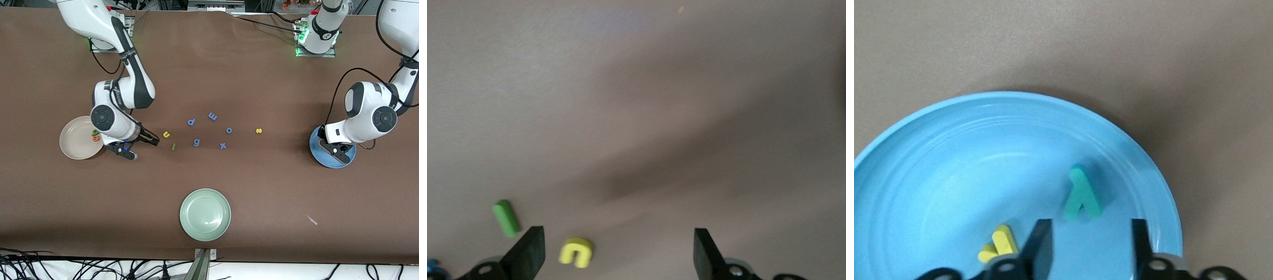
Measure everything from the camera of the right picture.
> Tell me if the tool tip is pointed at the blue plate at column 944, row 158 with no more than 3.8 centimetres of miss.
No.
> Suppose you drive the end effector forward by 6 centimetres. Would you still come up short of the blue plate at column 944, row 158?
No.
